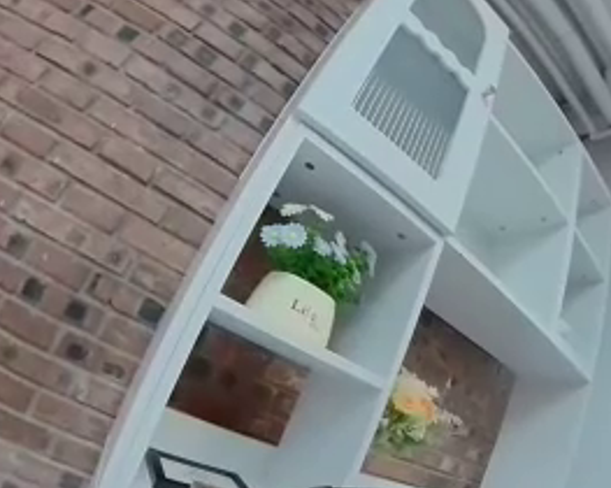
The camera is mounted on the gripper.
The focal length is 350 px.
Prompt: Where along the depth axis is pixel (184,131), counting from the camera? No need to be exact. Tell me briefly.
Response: Roughly 72cm.

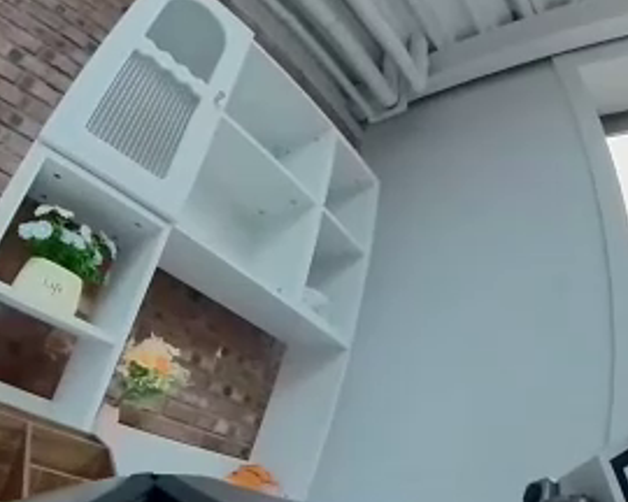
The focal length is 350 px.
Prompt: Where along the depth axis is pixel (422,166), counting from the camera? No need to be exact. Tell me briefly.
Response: Roughly 184cm.

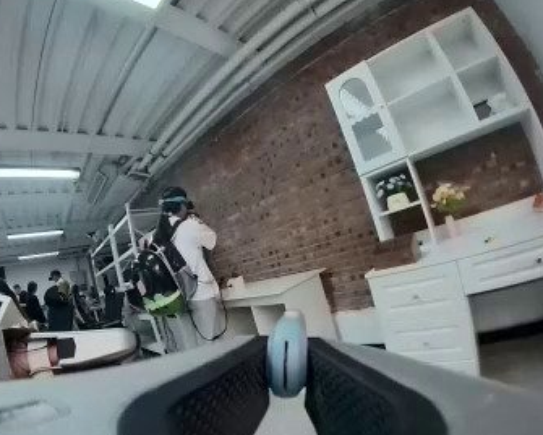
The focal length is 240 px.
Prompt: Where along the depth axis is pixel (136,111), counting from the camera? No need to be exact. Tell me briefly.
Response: Roughly 260cm.

